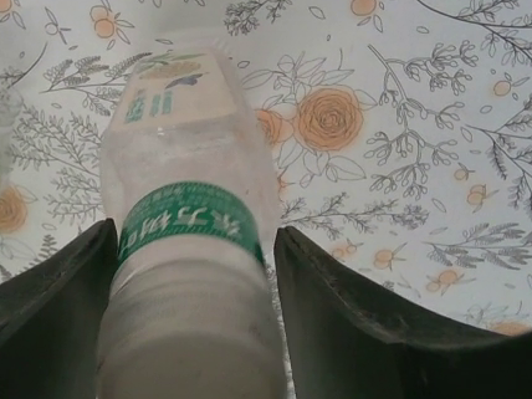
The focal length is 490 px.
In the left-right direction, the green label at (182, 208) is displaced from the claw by 0.3 cm left.
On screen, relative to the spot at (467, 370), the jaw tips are higher.
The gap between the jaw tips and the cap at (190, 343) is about 5.7 cm.
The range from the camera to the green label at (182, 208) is 12.4 cm.
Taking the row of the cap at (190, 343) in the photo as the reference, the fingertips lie above it.
